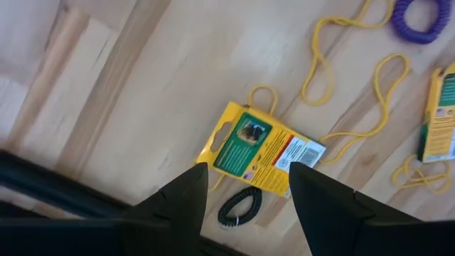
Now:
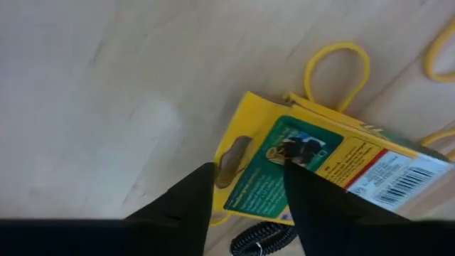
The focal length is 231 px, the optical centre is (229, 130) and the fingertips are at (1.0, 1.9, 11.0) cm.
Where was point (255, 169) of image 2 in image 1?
[231, 141]
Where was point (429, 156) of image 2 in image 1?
[314, 142]
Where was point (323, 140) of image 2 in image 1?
[263, 127]
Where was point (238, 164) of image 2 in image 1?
[224, 137]
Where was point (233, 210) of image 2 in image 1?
[218, 168]
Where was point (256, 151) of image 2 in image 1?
[232, 130]
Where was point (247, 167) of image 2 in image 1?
[227, 139]
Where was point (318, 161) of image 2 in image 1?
[261, 139]
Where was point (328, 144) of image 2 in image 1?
[265, 130]
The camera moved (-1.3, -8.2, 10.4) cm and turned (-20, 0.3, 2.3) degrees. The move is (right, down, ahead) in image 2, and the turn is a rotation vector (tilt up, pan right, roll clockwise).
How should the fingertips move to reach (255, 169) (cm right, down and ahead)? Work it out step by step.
Same point in image 1: (231, 141)
Lens distortion: small
Corrected for the turn = (231, 141) rotated by (20, -0.3, -2.3) degrees = (229, 58)
Shift in y = 58 − 169 = -111 px
Pixels from centre = 58 − 130 = -72 px
Depth = (focal length × move down − pixels from centre × move ahead) / shift = (231 × (-8.2) − (-72) × 10.4) / (-111) = (-1894.2 − (-748.8)) / (-111) = -1145.4 / (-111) = 10.3 cm
Right of the camera = (x − centre x) × depth / focal length = (255 − 229) × 10.3 / 231 = 1.2 cm
Down from the camera = (y − centre y) × depth / focal length = (169 − 130) × 10.3 / 231 = 1.7 cm
Offset = (right, down, depth) − fingertips = (1.2, 1.7, 10.3) − (1.0, 1.9, 11.0) = (0.2, -0.2, -0.7) cm
Would the fingertips close on that exact spot? yes
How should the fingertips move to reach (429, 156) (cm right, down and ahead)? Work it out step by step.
Same point in image 1: (314, 142)
Lens distortion: small
Corrected for the turn = (314, 142) rotated by (20, -0.3, -2.3) degrees = (315, 56)
Shift in x = 315 − 429 = -114 px
Pixels from centre = 315 − 229 = 86 px
Depth = (focal length × move right − pixels from centre × move ahead) / shift = (231 × (-1.3) − 86 × 10.4) / (-114) = (-300.3 − 894.4) / (-114) = -1194.7 / (-114) = 10.5 cm
Right of the camera ≈ 9.3 cm
Down from the camera ≈ 1.2 cm
Offset = (right, down, depth) − fingertips = (9.3, 1.2, 10.5) − (1.0, 1.9, 11.0) = (8.3, -0.7, -0.5) cm
Would the fingertips close on that exact spot? no
